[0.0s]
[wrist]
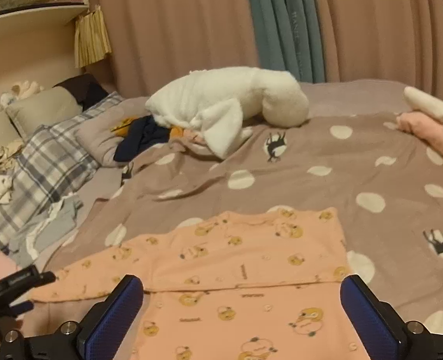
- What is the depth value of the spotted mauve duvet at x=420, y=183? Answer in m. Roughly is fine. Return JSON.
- {"result_m": 0.43}
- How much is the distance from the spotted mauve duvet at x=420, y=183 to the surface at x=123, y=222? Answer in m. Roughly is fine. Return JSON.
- {"result_m": 0.74}
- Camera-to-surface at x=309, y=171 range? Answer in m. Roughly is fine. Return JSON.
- {"result_m": 0.56}
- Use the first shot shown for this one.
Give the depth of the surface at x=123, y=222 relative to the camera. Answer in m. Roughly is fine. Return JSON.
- {"result_m": 0.56}
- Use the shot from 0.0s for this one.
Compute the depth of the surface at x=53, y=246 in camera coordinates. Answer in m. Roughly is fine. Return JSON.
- {"result_m": 0.55}
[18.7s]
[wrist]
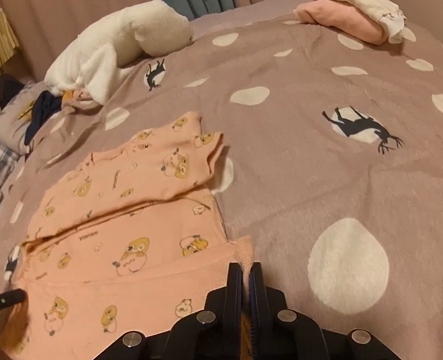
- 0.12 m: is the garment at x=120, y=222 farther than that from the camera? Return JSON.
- {"result": true}
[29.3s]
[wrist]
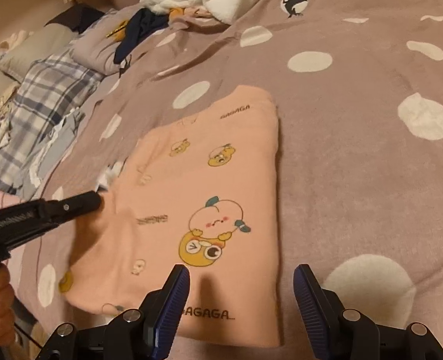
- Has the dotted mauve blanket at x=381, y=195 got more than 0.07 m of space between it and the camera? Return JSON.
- {"result": true}
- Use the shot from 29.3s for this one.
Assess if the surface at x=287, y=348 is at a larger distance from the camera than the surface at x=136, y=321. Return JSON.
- {"result": true}
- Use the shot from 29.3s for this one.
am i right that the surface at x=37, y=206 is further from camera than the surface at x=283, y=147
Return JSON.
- {"result": false}
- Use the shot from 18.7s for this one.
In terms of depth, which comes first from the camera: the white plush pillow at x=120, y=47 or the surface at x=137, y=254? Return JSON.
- {"result": "surface at x=137, y=254"}
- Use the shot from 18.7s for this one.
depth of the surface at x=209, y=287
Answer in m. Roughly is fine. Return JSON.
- {"result_m": 0.15}
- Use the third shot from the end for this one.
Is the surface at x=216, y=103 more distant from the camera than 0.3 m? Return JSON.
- {"result": true}
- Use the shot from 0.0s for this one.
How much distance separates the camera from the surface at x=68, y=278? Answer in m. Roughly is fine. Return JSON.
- {"result_m": 0.42}
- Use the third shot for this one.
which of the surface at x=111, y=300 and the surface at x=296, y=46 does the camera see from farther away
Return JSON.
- {"result": "surface at x=296, y=46"}
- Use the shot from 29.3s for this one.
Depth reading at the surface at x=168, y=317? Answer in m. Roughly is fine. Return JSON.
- {"result_m": 0.08}
